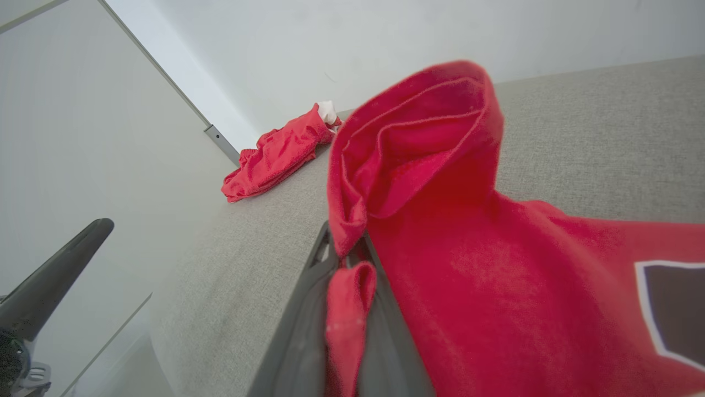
the point at (530, 160) z distance from camera (millimeters): 193
closer: the point at (76, 144) or the point at (202, 108): point at (76, 144)
proximity winner the point at (293, 80) vs the point at (616, 53): point at (616, 53)
farther from lens, the point at (521, 209) or the point at (392, 37): point at (392, 37)
